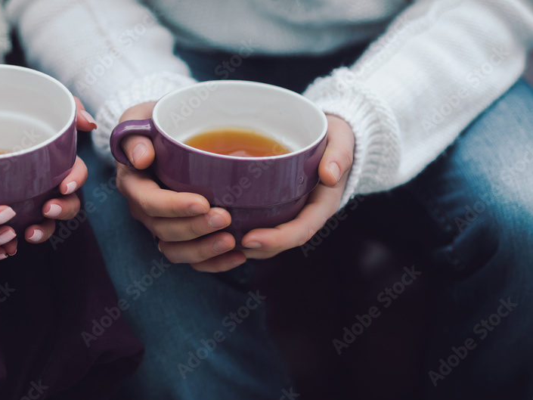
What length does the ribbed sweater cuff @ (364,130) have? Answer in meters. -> about 0.092 m
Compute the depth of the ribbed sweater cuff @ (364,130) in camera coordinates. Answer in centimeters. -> about 56.8 cm
